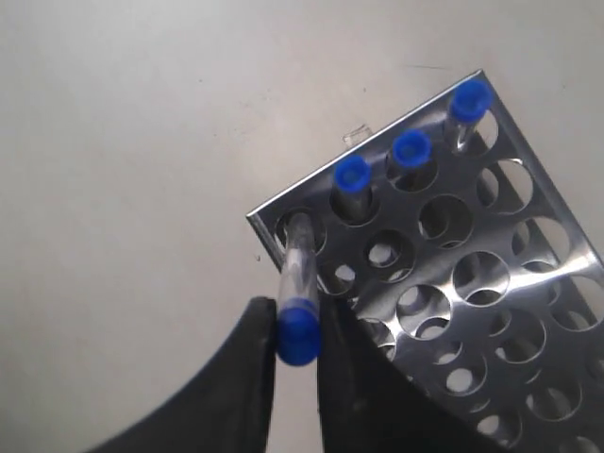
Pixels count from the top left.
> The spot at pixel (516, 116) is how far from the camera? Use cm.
26.5
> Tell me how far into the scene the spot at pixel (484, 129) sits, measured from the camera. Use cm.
18.4
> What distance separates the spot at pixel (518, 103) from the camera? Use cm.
26.5
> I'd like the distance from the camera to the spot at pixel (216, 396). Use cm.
7.3
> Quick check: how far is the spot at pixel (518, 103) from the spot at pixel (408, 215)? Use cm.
13.0
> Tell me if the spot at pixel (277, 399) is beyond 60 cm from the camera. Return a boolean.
False
